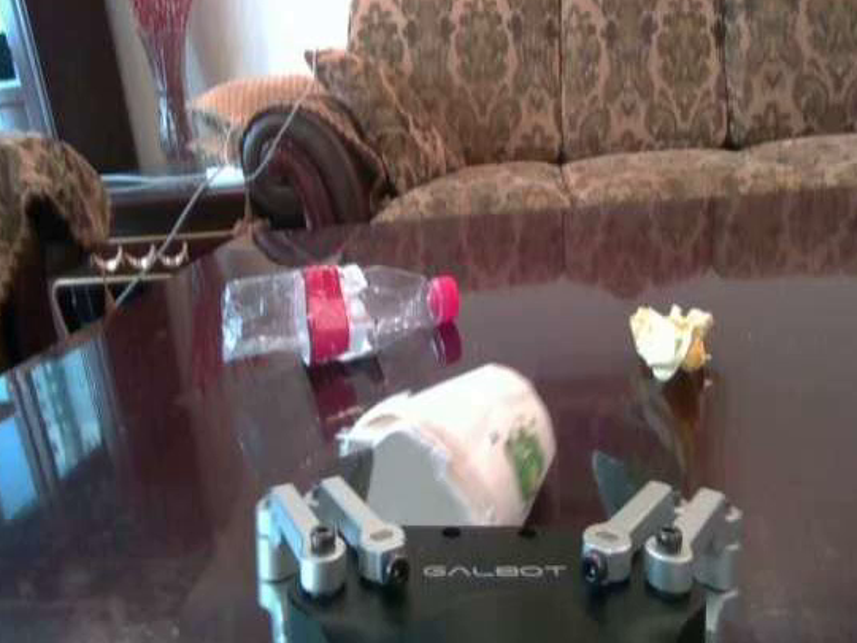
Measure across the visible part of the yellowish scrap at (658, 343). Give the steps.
Real size ≈ 4.6 cm
Edge pixels: (633, 345), (706, 341)
Size in pixels = √((706 - 633)² + (345 - 341)²) = 73 px
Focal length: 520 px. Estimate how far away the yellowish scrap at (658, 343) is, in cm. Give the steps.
Distance = focal length × real size / size in pixels = 520 × 4.6 / 73 = 32.8 cm
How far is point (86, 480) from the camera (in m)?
0.307
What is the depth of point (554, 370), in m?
0.369
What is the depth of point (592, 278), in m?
0.526
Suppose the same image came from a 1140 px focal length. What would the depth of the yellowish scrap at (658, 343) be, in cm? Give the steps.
Distance = focal length × real size / size in pixels = 1140 × 4.6 / 73 = 71.8 cm
